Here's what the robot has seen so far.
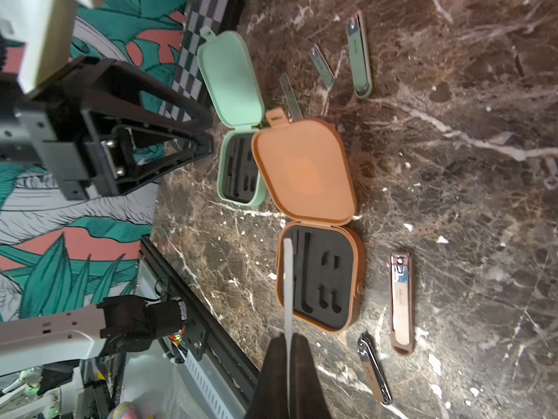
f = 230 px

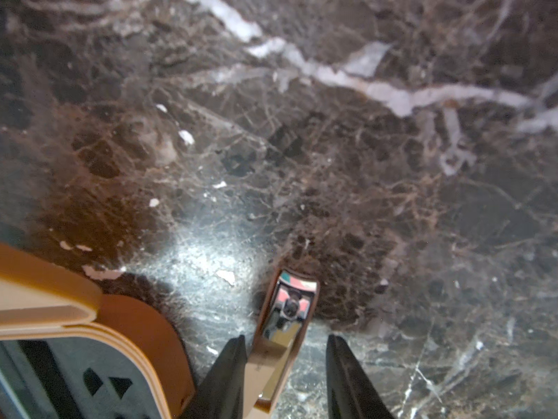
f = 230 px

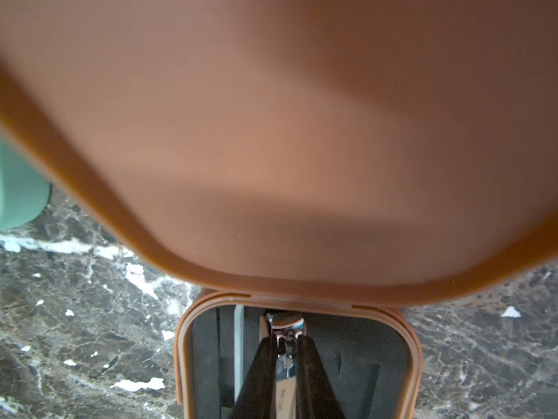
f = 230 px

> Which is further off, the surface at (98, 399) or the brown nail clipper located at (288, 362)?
The surface at (98, 399)
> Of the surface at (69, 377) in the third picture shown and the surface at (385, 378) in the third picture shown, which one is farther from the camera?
The surface at (69, 377) in the third picture shown
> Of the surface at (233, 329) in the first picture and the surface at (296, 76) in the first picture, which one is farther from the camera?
The surface at (233, 329) in the first picture
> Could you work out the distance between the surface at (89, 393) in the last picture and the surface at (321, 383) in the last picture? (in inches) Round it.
6 inches
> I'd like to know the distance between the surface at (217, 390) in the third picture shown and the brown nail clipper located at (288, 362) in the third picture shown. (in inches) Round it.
2 inches
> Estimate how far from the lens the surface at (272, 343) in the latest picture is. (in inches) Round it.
3 inches
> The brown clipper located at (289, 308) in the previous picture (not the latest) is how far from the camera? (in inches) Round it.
4 inches
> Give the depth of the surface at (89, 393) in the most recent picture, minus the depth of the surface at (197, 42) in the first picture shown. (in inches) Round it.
-12 inches
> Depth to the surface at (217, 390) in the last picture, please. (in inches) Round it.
5 inches
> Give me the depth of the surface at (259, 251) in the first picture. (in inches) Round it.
14 inches
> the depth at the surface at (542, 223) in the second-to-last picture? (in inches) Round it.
3 inches
